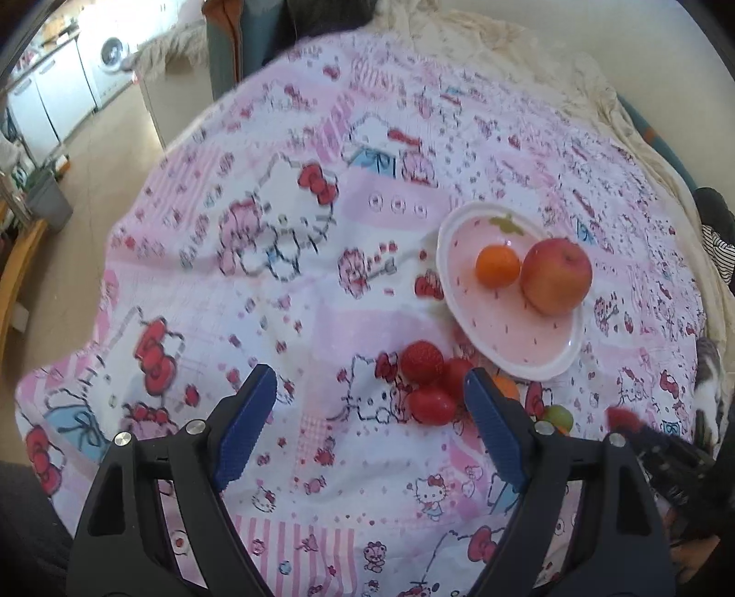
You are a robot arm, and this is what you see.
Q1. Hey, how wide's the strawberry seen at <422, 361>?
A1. about 3.1 cm

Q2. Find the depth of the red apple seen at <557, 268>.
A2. about 22.2 cm

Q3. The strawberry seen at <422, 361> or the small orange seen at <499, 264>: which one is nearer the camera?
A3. the strawberry

